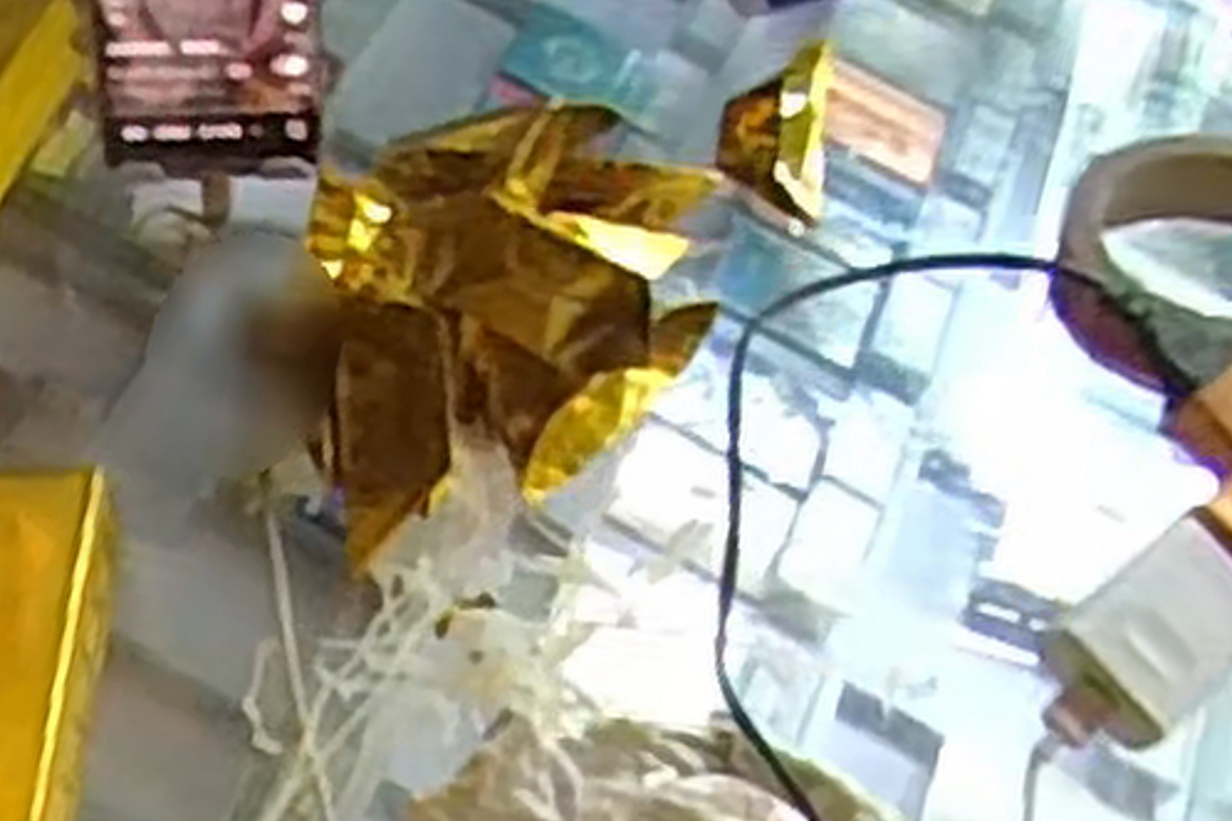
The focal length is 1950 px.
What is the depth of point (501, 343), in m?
0.599
